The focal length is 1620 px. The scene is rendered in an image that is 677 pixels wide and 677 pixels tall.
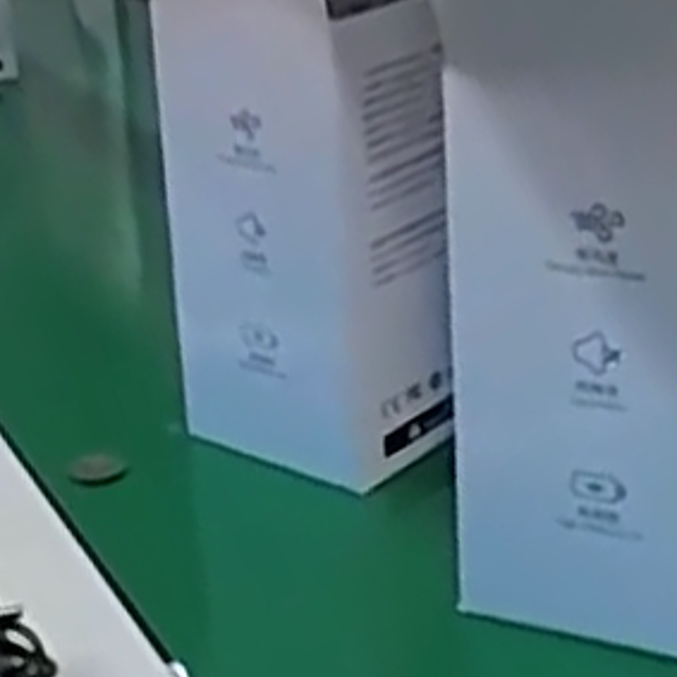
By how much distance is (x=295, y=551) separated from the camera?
634 millimetres

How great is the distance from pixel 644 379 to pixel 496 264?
0.182 ft

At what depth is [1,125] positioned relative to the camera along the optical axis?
4.571ft

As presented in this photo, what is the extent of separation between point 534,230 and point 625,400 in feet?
0.20

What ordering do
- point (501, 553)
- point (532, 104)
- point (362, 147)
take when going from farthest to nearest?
point (362, 147), point (501, 553), point (532, 104)

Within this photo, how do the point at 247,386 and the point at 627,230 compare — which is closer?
the point at 627,230

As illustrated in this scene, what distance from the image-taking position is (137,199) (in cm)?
152.2

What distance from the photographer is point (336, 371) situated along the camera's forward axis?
0.64m

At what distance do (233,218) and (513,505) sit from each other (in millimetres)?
171

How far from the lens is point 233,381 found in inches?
25.66

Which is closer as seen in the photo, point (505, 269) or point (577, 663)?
point (505, 269)

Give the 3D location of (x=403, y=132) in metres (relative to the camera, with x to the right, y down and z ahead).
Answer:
(0.024, -0.077, 0.602)

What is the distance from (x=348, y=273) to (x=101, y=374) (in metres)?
1.05

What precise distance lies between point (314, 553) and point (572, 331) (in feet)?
0.60

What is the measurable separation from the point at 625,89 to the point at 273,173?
0.19 m

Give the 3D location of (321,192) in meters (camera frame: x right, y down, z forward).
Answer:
(-0.006, -0.055, 0.604)

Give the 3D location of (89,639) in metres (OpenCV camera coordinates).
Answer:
(-0.081, 0.097, 0.533)

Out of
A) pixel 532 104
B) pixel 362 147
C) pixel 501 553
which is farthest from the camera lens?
pixel 362 147

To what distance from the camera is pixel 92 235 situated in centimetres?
153.6

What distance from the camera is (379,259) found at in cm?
61.4

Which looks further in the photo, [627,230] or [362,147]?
[362,147]

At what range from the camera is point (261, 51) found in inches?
23.16

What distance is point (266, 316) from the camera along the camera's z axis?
63.4cm
